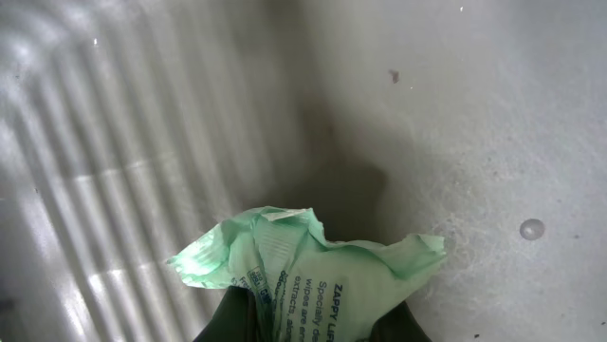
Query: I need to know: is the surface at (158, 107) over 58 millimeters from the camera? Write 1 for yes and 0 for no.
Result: 1
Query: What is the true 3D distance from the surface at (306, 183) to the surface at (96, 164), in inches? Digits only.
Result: 3.1
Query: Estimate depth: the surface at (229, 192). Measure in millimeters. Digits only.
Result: 106
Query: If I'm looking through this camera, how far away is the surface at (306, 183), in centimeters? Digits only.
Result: 10.1
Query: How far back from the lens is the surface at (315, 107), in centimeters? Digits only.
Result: 9.6
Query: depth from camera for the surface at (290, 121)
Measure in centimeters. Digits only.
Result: 9.8
